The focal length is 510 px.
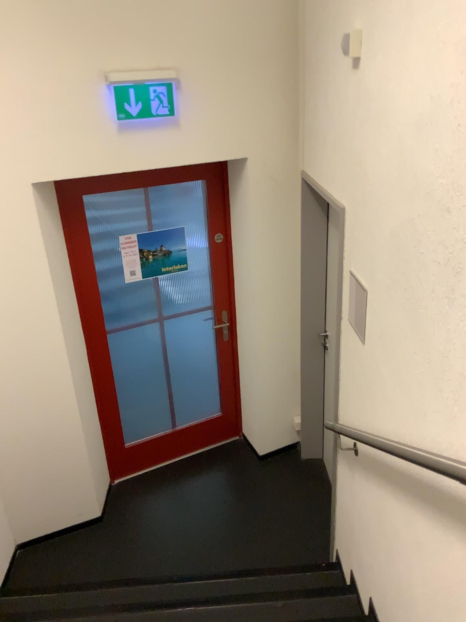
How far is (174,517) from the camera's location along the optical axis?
3.24 meters

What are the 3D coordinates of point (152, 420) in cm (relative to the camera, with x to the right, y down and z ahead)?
(-56, 82, 362)

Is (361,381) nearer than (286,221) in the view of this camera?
Yes

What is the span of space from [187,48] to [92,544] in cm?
281

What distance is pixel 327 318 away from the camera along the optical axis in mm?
3137

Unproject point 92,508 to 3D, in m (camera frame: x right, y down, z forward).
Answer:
(-0.87, 1.27, 3.21)

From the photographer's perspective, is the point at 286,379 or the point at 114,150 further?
the point at 286,379

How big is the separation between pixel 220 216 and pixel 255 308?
0.63 m

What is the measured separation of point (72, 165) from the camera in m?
2.47

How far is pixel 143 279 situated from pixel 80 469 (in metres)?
1.20

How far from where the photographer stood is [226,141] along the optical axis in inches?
110

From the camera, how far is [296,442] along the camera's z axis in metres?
3.73

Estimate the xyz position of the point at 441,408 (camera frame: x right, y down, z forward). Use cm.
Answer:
(52, 26, 128)

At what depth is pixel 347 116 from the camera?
1941 millimetres

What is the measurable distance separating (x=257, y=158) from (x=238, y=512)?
2175 millimetres

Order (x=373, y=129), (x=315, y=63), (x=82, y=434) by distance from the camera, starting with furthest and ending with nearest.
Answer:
(x=82, y=434), (x=315, y=63), (x=373, y=129)

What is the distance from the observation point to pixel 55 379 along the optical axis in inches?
110

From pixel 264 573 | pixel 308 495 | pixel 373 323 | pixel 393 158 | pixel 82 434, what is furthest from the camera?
pixel 308 495

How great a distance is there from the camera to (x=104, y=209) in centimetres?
295

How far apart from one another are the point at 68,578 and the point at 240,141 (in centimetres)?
257

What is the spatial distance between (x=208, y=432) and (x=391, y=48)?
3012 mm

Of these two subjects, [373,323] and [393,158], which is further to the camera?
[373,323]

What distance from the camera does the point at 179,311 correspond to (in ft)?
11.3
